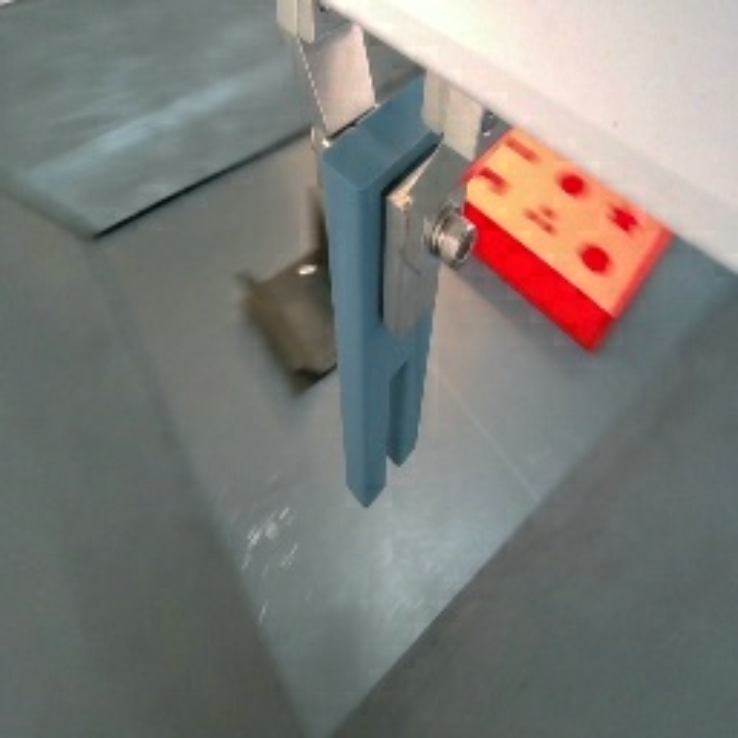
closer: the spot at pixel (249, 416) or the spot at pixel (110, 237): The spot at pixel (249, 416)
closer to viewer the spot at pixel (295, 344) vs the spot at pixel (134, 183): The spot at pixel (295, 344)
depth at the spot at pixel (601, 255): 48.9 centimeters
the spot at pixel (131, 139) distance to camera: 56.4 centimeters
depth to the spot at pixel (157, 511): 36.2 centimeters
